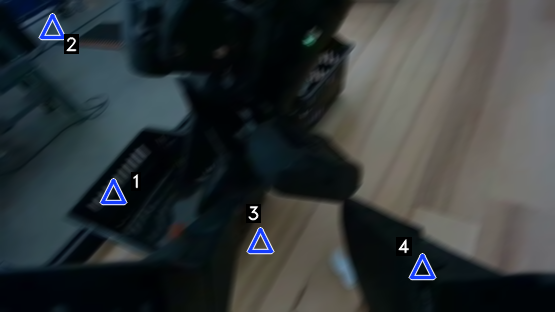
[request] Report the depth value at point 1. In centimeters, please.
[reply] Somewhere near 28.6cm.
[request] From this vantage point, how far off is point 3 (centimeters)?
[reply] It's about 24.8cm away.
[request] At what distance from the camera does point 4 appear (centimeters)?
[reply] Around 6.2cm.
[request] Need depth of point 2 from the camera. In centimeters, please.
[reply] It's roughly 436.8cm from the lens.
